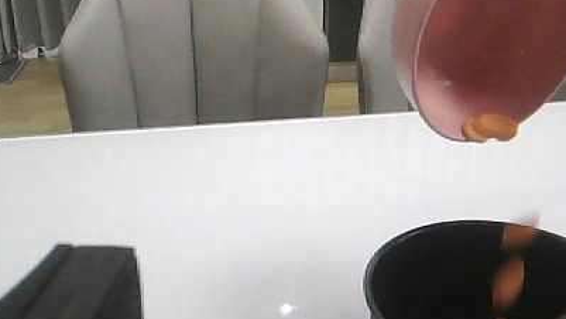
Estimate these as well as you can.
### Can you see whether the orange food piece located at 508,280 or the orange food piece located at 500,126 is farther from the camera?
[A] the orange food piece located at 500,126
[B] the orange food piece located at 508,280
[B]

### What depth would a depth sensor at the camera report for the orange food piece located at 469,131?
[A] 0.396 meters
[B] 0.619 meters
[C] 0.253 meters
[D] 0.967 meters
[A]

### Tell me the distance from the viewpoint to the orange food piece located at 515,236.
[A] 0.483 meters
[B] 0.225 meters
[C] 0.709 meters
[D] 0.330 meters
[A]

